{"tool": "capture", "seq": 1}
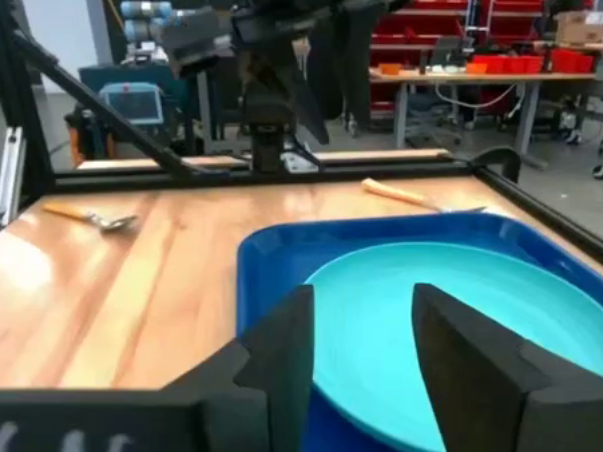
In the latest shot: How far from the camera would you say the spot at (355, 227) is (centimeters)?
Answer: 51.5
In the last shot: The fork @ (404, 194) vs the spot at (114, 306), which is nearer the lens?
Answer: spot at (114, 306)
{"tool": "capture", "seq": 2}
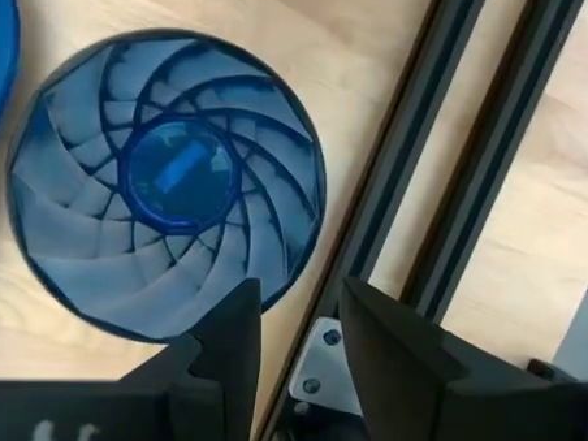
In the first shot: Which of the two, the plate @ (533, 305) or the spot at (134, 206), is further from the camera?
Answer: spot at (134, 206)
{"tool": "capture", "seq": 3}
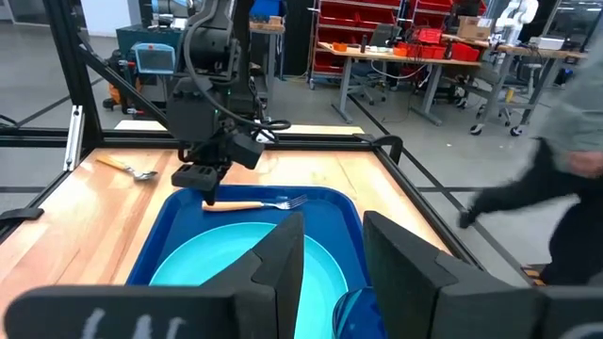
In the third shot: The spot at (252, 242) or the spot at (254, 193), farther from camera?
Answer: spot at (254, 193)
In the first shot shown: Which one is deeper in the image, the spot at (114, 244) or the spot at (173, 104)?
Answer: spot at (173, 104)
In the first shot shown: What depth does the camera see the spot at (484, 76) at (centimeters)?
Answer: 295.4
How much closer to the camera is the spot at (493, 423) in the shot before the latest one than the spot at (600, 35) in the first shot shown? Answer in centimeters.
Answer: 301.2
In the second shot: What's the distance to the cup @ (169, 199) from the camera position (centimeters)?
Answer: 11.9
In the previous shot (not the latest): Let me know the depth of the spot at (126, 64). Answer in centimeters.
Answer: 10.6
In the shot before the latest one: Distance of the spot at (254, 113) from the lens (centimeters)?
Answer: 12.4
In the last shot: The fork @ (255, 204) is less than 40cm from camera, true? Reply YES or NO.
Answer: NO
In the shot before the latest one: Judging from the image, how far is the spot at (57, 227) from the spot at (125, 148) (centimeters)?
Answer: 2.8
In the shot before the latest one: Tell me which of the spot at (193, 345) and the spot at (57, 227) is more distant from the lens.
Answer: spot at (57, 227)
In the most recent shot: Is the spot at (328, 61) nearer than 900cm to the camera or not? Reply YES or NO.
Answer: YES
